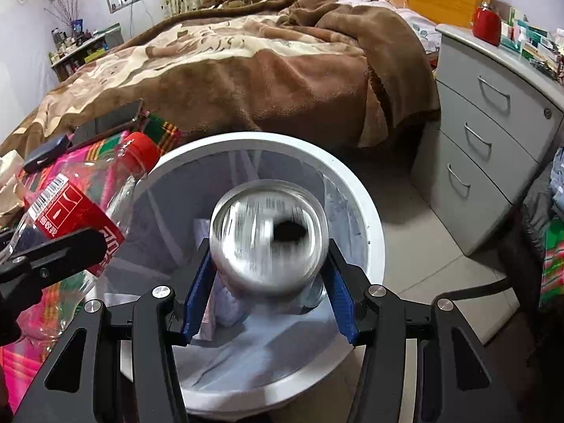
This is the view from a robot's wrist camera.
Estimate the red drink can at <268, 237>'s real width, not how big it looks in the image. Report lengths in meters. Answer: I'd say 0.046 meters.
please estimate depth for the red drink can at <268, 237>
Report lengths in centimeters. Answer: The depth is 8.9 centimeters.
